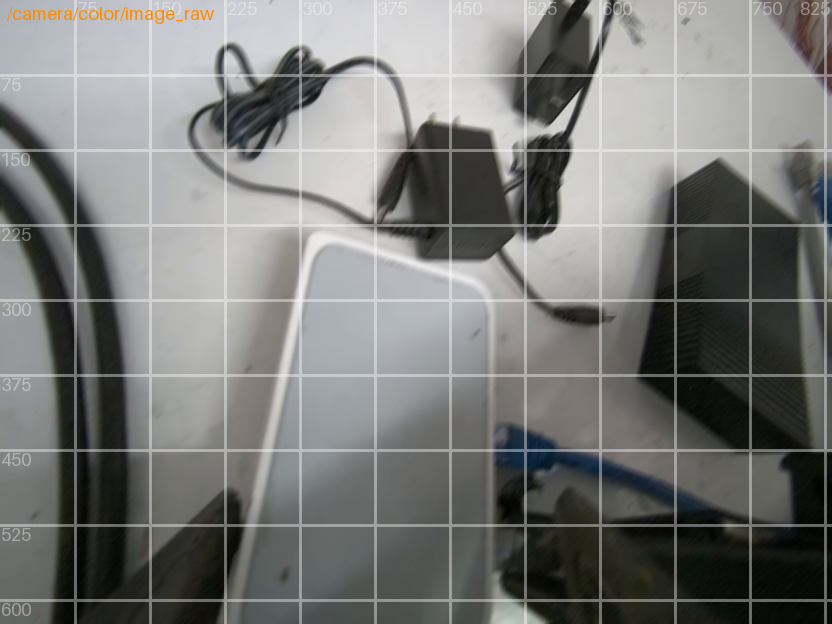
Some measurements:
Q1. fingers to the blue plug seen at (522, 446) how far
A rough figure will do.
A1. Approximately 5 cm.

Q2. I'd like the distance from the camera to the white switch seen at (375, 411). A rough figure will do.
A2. Approximately 11 cm.

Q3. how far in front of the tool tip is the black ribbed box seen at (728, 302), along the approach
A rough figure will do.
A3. Approximately 9 cm.

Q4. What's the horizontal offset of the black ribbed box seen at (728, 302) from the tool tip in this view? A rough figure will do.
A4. Right 16 cm.

